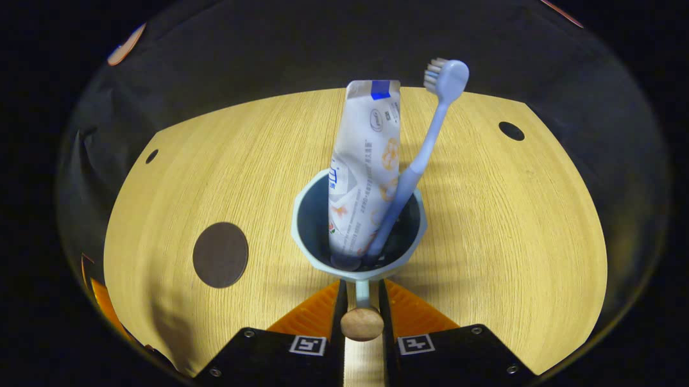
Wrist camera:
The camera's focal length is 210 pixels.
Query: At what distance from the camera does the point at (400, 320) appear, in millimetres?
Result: Maybe 86 millimetres.
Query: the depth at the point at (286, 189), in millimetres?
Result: 266 millimetres or so.
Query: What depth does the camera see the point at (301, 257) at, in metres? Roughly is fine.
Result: It's roughly 0.22 metres from the lens.
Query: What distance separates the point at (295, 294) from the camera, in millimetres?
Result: The camera is 194 millimetres from the point at (295, 294).
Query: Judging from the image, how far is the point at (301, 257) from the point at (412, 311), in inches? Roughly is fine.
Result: About 6 inches, straight-line.
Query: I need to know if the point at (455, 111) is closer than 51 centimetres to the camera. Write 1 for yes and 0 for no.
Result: 1
